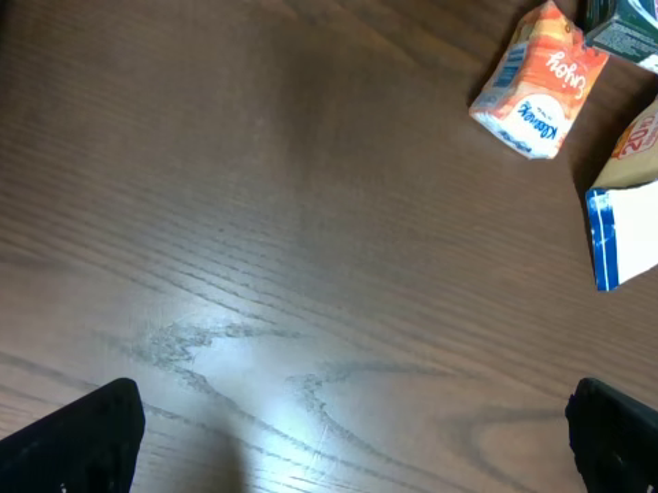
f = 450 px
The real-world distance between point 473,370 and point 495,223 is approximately 0.102 meters.
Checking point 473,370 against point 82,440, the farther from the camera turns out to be point 473,370.
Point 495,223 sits 0.285 meters from the camera.
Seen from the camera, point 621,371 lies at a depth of 0.308 meters.
